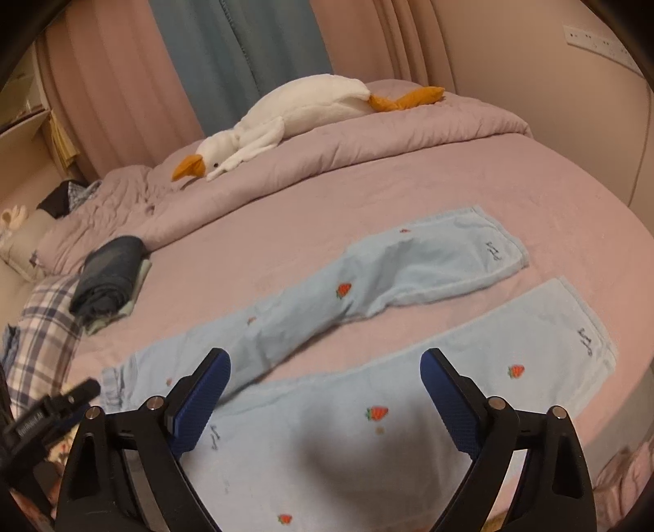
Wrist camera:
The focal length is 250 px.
Prompt: Tell me the distance from the viewpoint to pixel [438, 120]. In millimetres, please.
Response: 510 mm

Prompt: Is the separation between pixel [321, 153] and the camera under 700 mm?
Response: Yes

Prompt: Given pixel [385, 486] and pixel [240, 410], return the one farther from the camera.
Response: Pixel [240, 410]

